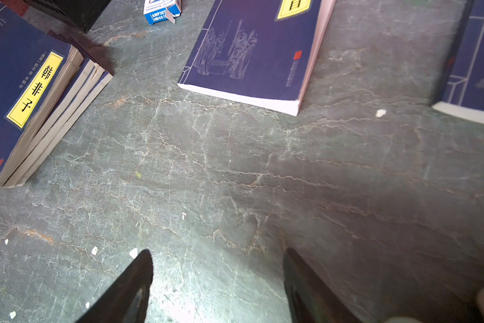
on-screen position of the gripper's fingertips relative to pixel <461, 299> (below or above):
above
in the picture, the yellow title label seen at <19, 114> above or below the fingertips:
above
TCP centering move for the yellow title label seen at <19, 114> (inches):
left 9.3; up 1.0
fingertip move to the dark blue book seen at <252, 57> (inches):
right 1.3; up 3.2; forward 5.7
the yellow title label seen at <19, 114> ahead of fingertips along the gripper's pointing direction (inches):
6.2
